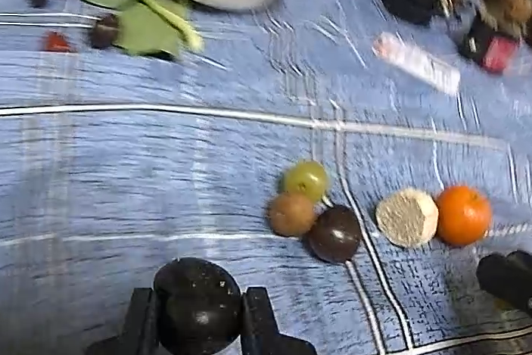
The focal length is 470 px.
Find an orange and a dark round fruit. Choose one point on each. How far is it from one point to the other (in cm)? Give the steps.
Orange: at (465, 211), depth ≈ 22.4 cm
Dark round fruit: at (334, 238), depth ≈ 20.8 cm
Difference across the image ≈ 8.3 cm
Depth difference = 22.4 - 20.8 = 1.6 cm
Straight-line distance = sqrt(difference across the image^2 + depth difference^2) = sqrt(8.3^2 + 1.6^2) = 8.5 cm
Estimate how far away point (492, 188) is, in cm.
27.7
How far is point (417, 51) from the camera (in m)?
0.402
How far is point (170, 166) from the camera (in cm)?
23.5
